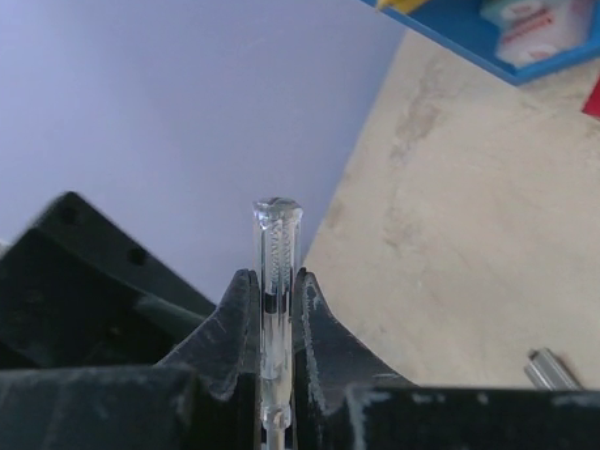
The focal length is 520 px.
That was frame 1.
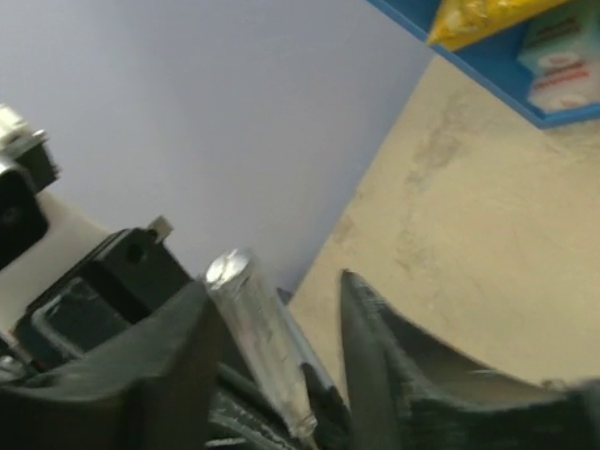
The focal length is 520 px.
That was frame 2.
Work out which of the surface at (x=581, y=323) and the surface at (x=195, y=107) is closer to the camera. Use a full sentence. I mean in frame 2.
Of the two, the surface at (x=581, y=323) and the surface at (x=195, y=107), the one nearest the camera is the surface at (x=581, y=323).
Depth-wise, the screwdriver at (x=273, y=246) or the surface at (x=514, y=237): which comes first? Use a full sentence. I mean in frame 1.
From the camera's viewpoint, the closer of the screwdriver at (x=273, y=246) and the surface at (x=514, y=237) is the screwdriver at (x=273, y=246).
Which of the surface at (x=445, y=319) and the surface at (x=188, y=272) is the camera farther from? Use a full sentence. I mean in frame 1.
Of the surface at (x=445, y=319) and the surface at (x=188, y=272), the one with the larger depth is the surface at (x=188, y=272).
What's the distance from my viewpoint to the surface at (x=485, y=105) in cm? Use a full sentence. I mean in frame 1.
Relative to the camera, the surface at (x=485, y=105) sits at a depth of 49.7 cm.
